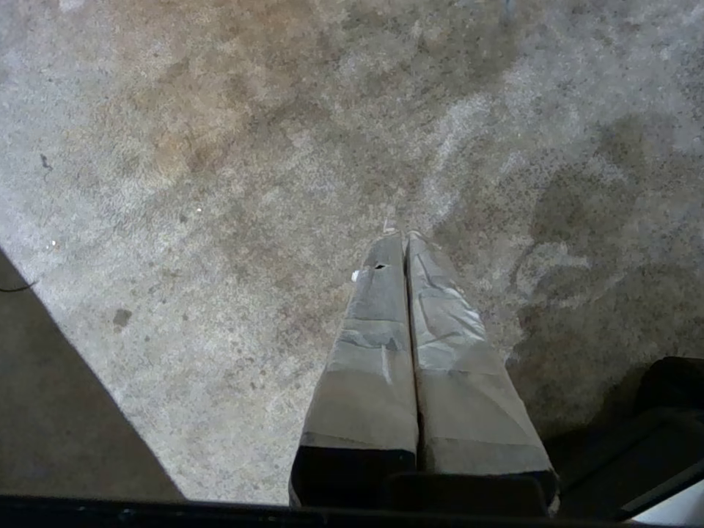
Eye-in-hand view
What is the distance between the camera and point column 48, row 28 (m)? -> ~0.517 m
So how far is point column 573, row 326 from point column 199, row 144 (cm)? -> ~46.5 cm
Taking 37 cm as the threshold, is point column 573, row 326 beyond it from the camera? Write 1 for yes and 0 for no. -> 1
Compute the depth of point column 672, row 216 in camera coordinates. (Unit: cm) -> ~50.8 cm
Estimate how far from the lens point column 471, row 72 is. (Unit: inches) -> ~19.7 in
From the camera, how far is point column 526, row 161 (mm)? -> ~509 mm
